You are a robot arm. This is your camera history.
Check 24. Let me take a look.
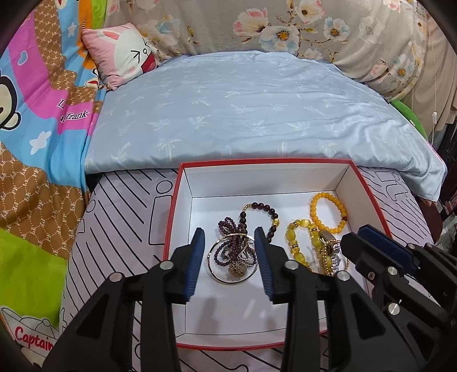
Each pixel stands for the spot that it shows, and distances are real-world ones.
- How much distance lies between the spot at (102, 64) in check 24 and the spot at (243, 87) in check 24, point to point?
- approximately 591 millimeters
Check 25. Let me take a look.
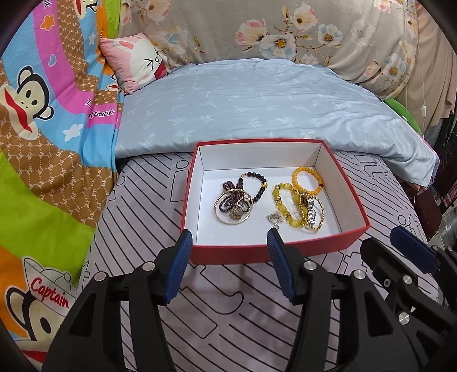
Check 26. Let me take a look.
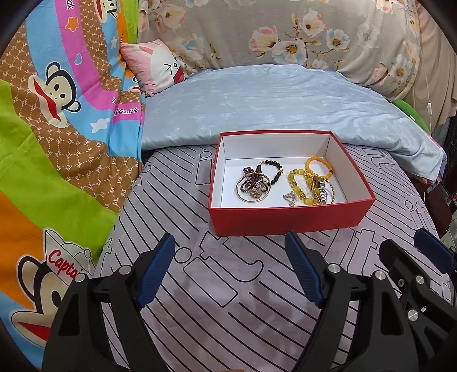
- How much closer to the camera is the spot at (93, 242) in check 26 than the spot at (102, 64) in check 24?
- 198 millimeters
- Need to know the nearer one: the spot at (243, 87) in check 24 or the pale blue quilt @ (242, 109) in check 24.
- the pale blue quilt @ (242, 109) in check 24
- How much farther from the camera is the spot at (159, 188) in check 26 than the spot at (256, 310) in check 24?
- 179 millimeters
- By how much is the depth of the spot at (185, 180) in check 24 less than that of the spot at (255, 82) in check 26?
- 489 millimeters
